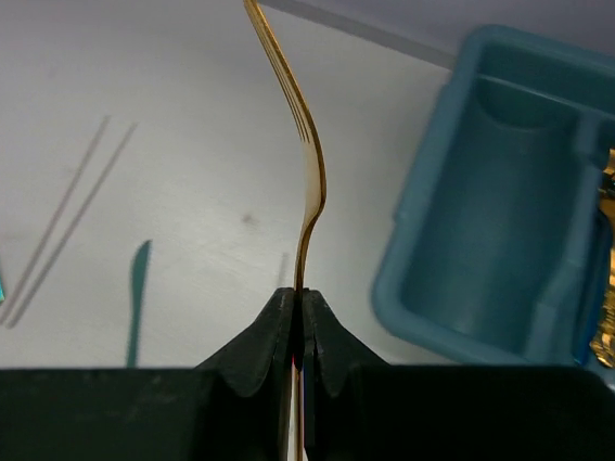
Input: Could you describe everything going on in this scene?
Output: A dark gripper holds a gold-coloured fork upright above a pale, blurry surface. Two thin sticks resembling chopsticks and a slim teal utensil lie on the left. On the right is a teal tray with compartments, with some gold-coloured items at the photo's edge.
Input: What's the camera's distance to the teal tray at (441, 295)?
Output: approx. 37.6 centimetres
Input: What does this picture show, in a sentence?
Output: A dark gripper holds a gold-coloured fork over a pale surface, with a teal compartment tray to the right and a few thin utensils to the left.
Input: Tell me if point (158, 132) is nearer to the camera than 67 centimetres.
Output: yep
Input: Could you estimate how far point (392, 357) is from the camera?
Output: approx. 37.1 centimetres
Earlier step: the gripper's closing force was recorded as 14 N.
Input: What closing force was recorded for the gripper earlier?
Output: 14 N
